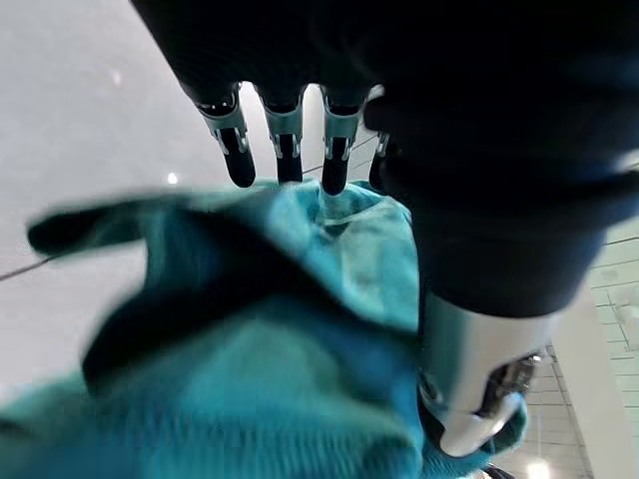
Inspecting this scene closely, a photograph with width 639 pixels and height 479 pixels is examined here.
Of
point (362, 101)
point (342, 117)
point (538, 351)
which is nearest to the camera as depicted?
point (538, 351)

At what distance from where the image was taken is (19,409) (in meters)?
0.069

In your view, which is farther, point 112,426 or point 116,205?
point 116,205

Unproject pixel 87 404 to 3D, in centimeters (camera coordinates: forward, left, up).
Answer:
(7.4, 5.7, -3.5)

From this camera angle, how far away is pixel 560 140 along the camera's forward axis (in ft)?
0.134

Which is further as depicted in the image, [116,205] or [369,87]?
[116,205]

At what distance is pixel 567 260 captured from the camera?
0.050m

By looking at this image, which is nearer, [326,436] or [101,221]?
[326,436]

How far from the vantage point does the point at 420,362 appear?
0.080 m

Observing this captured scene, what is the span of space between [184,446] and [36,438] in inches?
1.24

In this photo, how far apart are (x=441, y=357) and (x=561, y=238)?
1.45 inches

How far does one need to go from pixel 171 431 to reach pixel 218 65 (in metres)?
0.080

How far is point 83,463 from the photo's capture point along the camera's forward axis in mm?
65

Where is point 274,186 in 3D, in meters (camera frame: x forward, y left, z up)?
(0.133, 0.022, 0.031)

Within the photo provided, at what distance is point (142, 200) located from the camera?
0.119 metres

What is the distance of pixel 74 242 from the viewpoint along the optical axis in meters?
0.128

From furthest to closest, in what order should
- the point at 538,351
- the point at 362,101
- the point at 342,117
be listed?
the point at 342,117
the point at 362,101
the point at 538,351

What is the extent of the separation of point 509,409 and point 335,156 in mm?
111

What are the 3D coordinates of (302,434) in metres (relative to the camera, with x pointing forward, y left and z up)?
(0.078, 0.006, -0.044)

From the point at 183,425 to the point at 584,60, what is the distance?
9.7 centimetres

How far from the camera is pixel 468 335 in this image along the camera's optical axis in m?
0.065

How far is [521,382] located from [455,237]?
42 millimetres

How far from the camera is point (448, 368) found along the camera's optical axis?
0.237 feet
